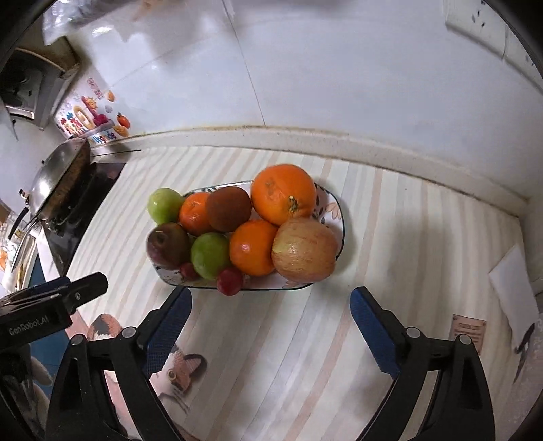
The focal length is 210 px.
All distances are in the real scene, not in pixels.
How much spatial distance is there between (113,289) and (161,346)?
0.34 meters

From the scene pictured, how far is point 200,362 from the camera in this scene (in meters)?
0.22

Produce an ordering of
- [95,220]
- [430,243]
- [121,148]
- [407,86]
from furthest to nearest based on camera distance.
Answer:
[121,148] → [95,220] → [430,243] → [407,86]

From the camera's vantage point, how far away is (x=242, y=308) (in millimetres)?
243

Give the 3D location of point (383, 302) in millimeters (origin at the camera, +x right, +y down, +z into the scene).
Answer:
(131, 84, 208)

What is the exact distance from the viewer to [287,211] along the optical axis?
21.5cm

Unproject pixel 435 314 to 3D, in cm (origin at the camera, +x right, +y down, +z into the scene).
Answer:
(20.1, 10.2, 18.1)

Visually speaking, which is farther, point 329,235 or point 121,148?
point 121,148

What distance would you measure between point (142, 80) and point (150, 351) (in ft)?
1.56

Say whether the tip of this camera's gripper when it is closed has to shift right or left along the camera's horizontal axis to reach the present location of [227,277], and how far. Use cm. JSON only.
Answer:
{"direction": "left", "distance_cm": 4.6}

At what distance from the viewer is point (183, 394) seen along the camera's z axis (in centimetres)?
19.6

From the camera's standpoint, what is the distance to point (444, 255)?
0.21 meters

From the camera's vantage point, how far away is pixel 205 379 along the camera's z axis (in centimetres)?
20.5

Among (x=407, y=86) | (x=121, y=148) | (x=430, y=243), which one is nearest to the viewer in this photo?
(x=407, y=86)

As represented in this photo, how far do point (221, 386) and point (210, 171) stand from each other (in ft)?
1.17

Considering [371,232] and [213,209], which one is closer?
[213,209]

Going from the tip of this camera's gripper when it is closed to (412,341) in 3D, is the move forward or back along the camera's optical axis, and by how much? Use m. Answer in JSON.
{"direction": "back", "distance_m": 0.067}

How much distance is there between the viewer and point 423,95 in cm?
16.9

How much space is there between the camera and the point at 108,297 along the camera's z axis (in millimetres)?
293

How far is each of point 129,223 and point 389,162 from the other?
0.50 metres

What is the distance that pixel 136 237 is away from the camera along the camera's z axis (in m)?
0.34

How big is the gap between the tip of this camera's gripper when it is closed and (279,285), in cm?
9.7

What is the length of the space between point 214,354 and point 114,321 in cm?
21.1

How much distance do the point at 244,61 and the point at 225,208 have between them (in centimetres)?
21.9

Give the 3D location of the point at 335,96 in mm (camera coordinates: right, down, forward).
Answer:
(89, -185, 237)

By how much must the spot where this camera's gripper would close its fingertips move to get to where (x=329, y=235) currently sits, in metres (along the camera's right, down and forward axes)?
(0.053, -0.032, 0.060)

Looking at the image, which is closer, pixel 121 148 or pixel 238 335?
pixel 238 335
